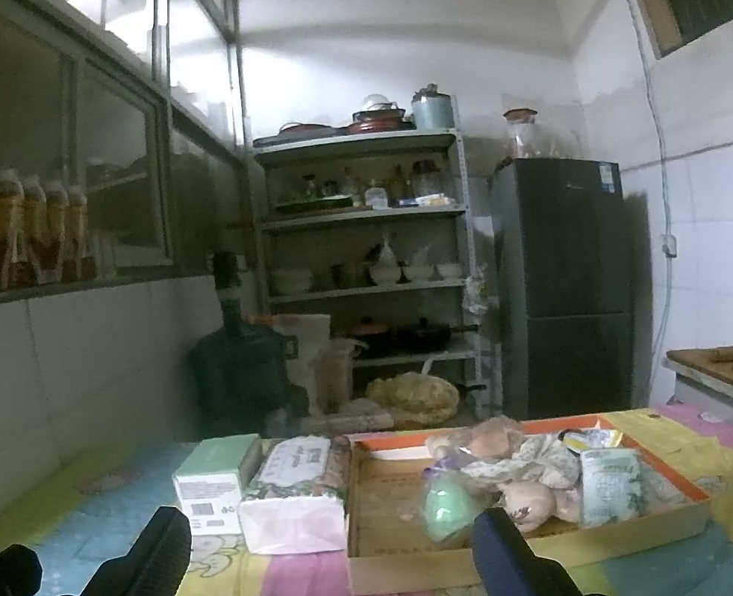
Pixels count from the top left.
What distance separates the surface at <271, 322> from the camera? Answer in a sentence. It's about 1.54 m away.
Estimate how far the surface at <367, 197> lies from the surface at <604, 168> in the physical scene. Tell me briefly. About 1.19 m, straight-line.
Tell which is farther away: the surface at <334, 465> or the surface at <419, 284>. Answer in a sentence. That's the surface at <419, 284>.
